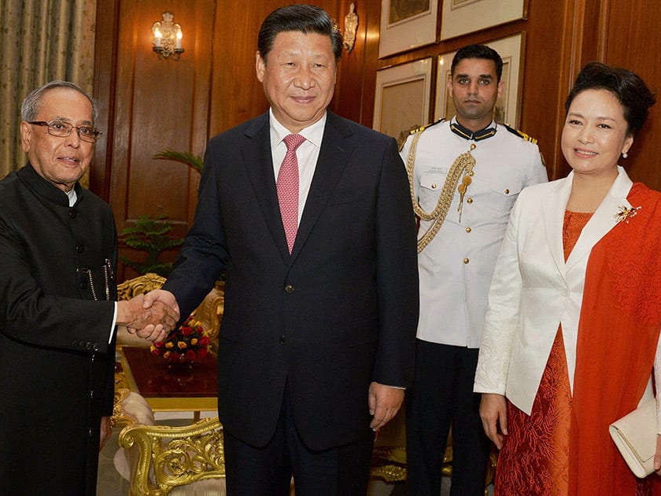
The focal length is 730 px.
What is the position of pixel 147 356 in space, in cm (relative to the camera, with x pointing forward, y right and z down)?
(441, -110, 65)

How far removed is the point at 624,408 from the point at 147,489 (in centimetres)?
180

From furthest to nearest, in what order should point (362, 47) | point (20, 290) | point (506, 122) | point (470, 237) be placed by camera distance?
point (362, 47), point (506, 122), point (470, 237), point (20, 290)

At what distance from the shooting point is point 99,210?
2078mm

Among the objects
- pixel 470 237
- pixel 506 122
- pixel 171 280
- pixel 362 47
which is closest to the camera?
pixel 171 280

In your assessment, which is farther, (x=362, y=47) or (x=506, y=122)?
(x=362, y=47)

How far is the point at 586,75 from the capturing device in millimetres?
2001

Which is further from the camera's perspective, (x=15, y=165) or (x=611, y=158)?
(x=15, y=165)

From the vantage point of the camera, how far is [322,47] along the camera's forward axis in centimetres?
194

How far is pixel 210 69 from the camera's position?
709 cm

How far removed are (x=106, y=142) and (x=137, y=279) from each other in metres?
2.32

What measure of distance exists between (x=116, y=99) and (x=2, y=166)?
118 centimetres

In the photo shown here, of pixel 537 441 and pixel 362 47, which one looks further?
pixel 362 47

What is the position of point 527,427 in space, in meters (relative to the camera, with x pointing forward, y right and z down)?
(1.96, 0.52, 0.48)

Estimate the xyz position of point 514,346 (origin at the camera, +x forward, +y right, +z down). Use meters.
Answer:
(2.05, 0.51, 0.27)

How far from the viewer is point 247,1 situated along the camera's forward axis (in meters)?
7.11

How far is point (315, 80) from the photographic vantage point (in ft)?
6.32

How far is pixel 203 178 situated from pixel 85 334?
1.73 ft

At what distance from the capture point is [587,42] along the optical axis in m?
3.15

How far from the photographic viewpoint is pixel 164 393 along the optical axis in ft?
11.5

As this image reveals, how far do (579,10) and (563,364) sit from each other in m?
1.91

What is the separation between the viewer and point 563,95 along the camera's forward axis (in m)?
3.35

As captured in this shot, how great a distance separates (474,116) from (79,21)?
4797 mm
